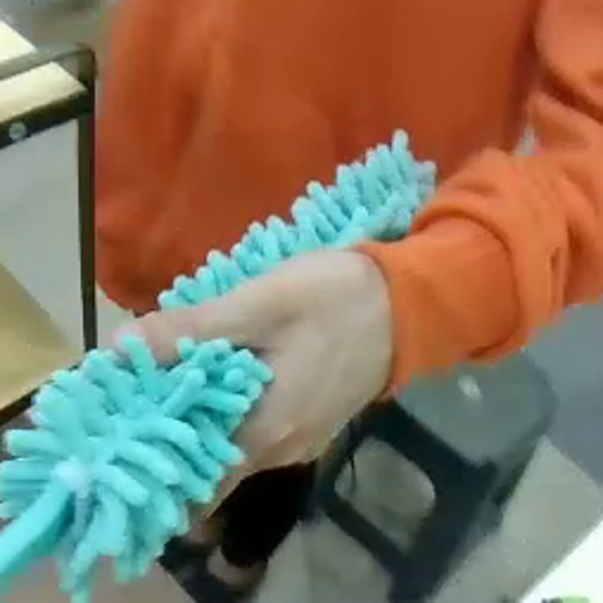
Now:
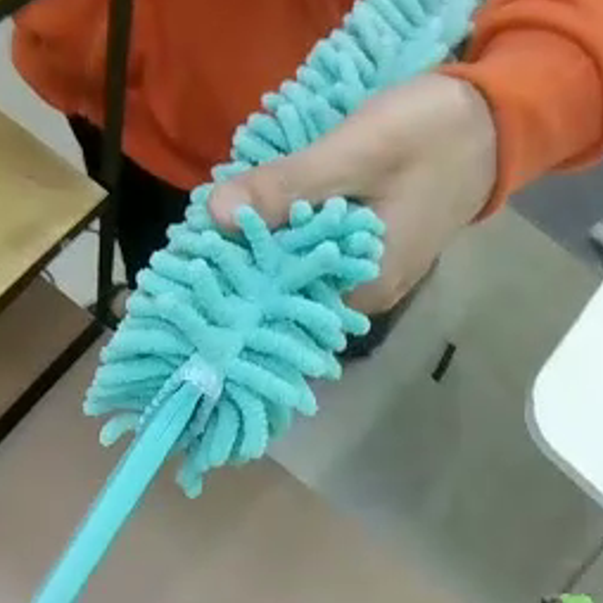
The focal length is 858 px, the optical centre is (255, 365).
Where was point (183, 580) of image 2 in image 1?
out of view
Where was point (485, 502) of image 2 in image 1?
out of view
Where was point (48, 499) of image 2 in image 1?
out of view
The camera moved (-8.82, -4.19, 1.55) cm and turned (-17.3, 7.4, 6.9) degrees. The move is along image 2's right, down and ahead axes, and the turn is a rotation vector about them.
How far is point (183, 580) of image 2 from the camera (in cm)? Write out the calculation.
Same point in image 1: out of view, so can't triangulate
Estimated depth ≈ 51.5 cm
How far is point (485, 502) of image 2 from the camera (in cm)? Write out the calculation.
Same point in image 1: out of view, so can't triangulate
Estimated depth ≈ 153.7 cm
